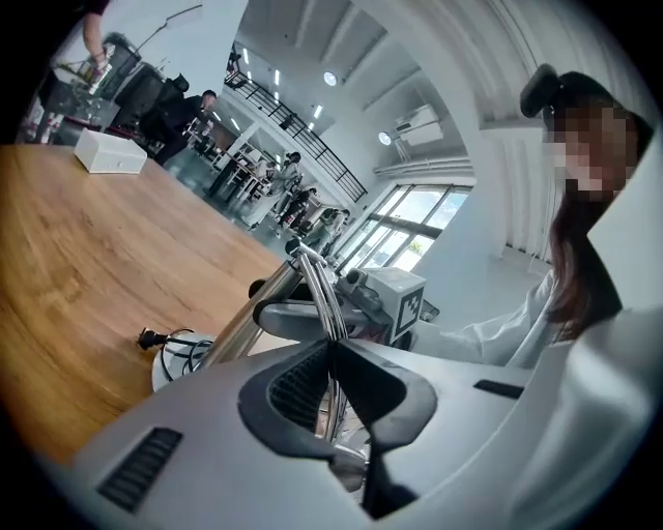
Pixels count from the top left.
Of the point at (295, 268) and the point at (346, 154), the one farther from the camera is the point at (346, 154).
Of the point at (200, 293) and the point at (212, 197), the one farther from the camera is the point at (212, 197).
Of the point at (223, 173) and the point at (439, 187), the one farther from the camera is the point at (439, 187).
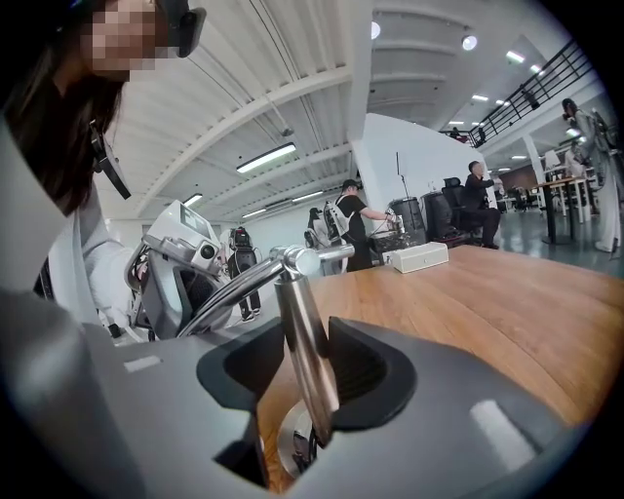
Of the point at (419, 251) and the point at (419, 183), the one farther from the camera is the point at (419, 183).
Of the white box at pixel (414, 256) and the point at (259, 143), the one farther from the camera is the point at (259, 143).
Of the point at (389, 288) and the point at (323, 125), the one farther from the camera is the point at (323, 125).
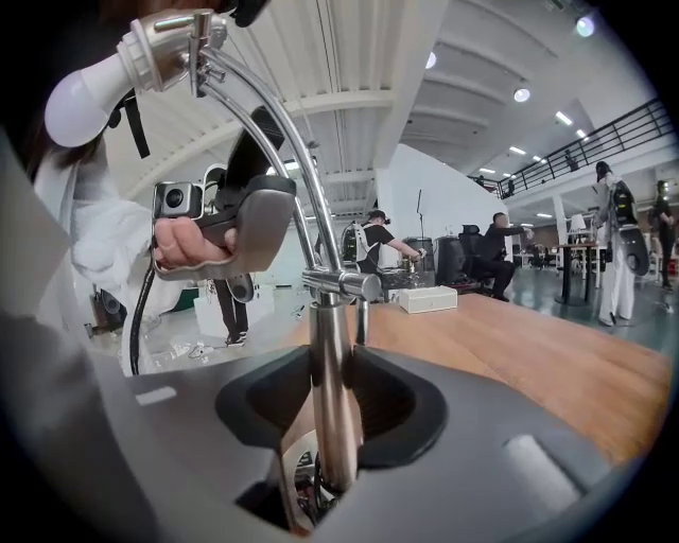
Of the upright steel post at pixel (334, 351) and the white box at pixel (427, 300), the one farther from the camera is the white box.
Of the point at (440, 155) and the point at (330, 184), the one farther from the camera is the point at (440, 155).
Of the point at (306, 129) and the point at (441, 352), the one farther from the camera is the point at (306, 129).
